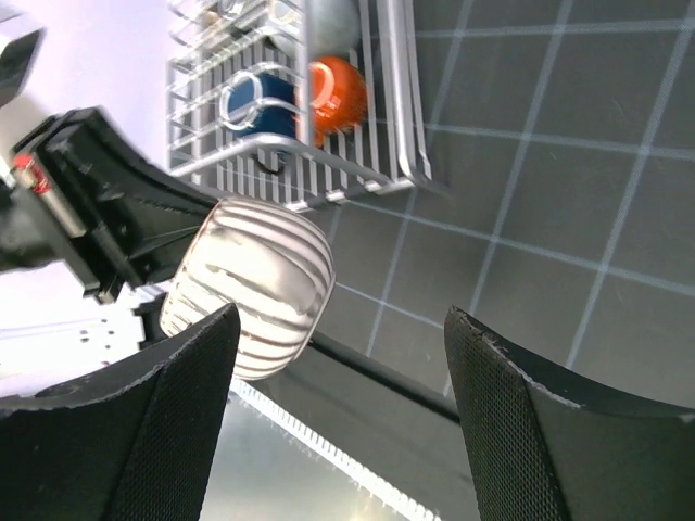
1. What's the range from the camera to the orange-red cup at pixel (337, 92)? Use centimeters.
46.2 centimeters
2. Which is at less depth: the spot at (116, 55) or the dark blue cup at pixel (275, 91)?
The dark blue cup at pixel (275, 91)
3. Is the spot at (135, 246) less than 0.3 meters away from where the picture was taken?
Yes
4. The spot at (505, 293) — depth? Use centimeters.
43.6 centimeters
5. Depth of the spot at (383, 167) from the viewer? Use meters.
0.531 meters
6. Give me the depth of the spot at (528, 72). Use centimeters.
43.6 centimeters
